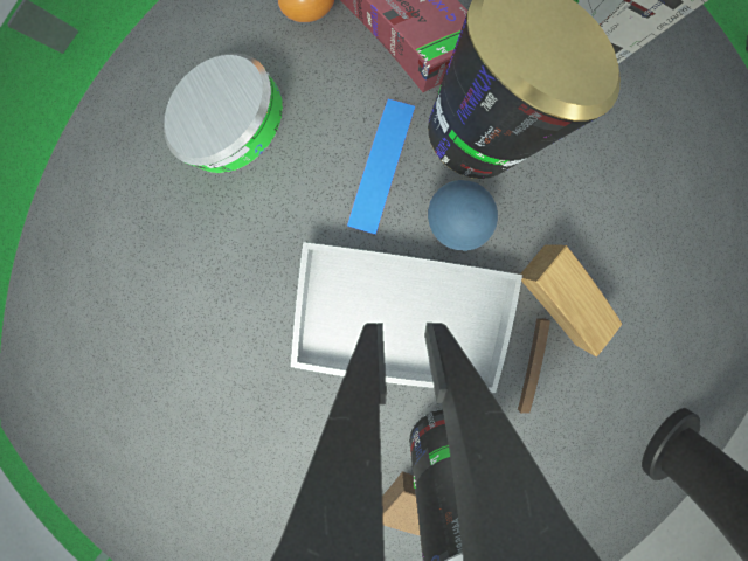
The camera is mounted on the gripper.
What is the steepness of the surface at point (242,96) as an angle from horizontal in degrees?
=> 0°.
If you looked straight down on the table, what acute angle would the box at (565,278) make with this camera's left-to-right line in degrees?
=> 43°.
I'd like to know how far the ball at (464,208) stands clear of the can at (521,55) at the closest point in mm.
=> 7mm.
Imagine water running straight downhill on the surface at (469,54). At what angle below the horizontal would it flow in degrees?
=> 90°.
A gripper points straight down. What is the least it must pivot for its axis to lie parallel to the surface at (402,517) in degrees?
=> 90°.
